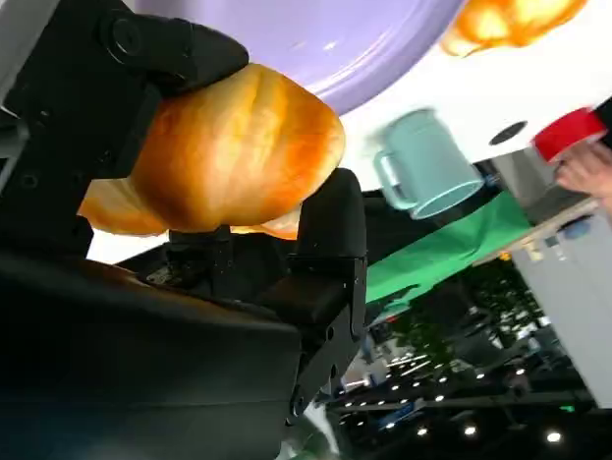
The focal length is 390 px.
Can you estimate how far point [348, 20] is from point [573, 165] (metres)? ~0.63 m
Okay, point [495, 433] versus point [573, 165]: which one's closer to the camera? point [573, 165]
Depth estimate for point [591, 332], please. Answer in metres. ~2.23 m
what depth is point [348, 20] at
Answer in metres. ~0.24 m
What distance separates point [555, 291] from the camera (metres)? ~2.39 m
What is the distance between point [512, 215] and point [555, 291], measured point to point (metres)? ~1.71 m
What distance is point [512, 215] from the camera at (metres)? ~1.06 m
